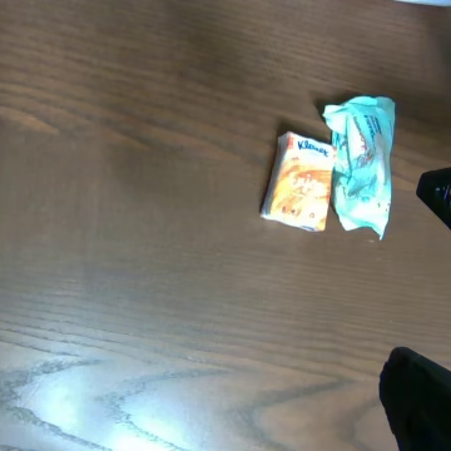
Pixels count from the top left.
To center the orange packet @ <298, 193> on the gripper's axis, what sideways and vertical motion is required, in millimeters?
right: 92 / down: 51
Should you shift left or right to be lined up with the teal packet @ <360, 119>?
right
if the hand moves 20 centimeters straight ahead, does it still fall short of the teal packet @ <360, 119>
yes
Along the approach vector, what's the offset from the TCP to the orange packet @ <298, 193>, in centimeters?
24.1
